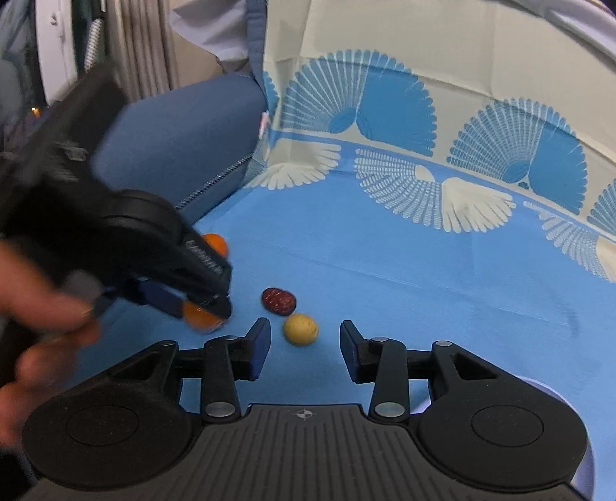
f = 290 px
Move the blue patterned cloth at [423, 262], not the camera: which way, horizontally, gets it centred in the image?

left

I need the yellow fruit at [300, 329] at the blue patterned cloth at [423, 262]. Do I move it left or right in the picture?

right

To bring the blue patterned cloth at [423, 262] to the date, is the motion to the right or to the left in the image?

left

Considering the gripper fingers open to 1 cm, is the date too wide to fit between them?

yes

